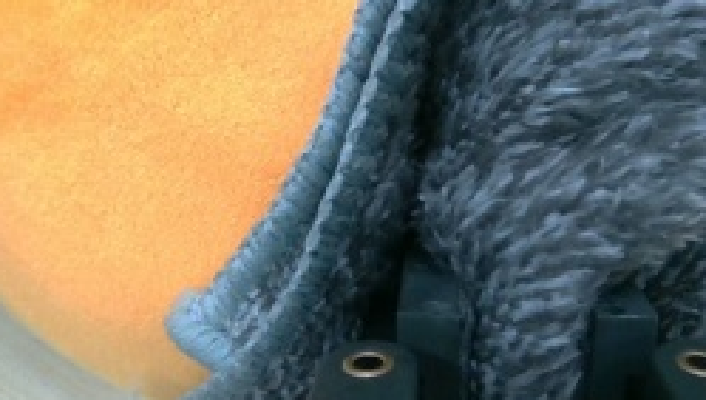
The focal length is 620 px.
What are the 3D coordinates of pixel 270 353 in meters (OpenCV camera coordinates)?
(-0.011, 0.021, 0.087)

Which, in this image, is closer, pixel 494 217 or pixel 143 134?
pixel 494 217

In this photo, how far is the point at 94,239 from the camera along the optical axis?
0.394ft

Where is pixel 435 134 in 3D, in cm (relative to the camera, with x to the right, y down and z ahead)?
(1.1, -0.8, 7.9)

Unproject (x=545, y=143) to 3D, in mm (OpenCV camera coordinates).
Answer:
(23, -7, 71)

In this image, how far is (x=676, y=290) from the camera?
7.9cm

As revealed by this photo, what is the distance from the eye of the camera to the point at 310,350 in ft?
0.289

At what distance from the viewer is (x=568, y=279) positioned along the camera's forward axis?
0.070 meters

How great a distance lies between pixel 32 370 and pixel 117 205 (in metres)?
0.103

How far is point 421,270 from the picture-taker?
0.081 meters

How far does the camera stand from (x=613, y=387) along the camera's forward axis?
2.77 inches

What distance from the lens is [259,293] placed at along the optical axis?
0.285 ft

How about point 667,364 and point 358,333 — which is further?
point 358,333

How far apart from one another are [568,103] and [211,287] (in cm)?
5.5

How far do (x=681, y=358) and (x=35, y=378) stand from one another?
18.0 centimetres

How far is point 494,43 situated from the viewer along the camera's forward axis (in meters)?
0.072

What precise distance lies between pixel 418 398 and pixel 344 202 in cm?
2.6

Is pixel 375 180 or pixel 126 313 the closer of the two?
pixel 375 180

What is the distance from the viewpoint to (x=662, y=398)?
6.2 centimetres

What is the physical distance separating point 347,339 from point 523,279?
3.0cm
